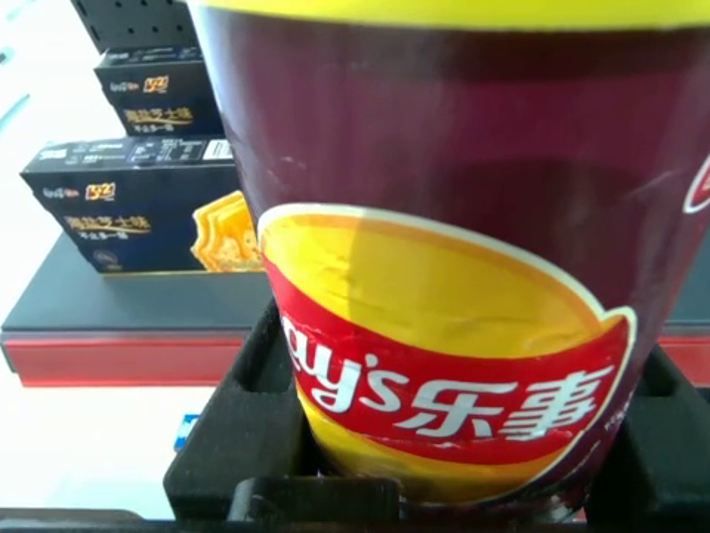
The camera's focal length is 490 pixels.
[INFO] deeper of the surface at (429, 390) and the surface at (179, 190): The surface at (179, 190)
[INFO] more distant: the surface at (519, 468) or the surface at (70, 289): The surface at (70, 289)
[INFO] farther target (the surface at (562, 391), the surface at (36, 172)): The surface at (36, 172)
[INFO] direct distance the surface at (429, 390)–the surface at (36, 172): 0.348 meters
[INFO] camera depth of the surface at (61, 324): 0.374 meters
[INFO] the surface at (179, 190) to the surface at (562, 391) dist: 0.306 meters
[INFO] the surface at (519, 468) ↔ the surface at (61, 324) distance: 0.389 meters
